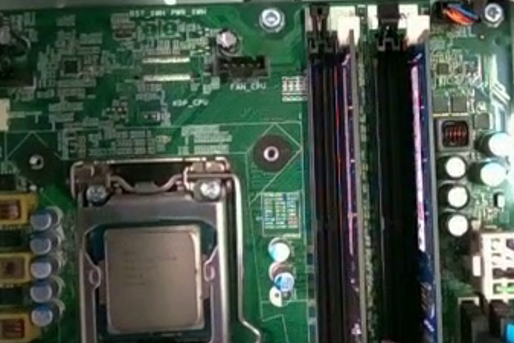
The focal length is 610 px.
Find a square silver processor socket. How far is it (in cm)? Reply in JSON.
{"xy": [154, 264], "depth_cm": 18.7}
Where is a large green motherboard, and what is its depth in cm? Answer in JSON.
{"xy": [86, 284], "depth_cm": 18.6}
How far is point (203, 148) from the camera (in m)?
0.195
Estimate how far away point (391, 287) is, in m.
0.191
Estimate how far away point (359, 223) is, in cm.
19.0
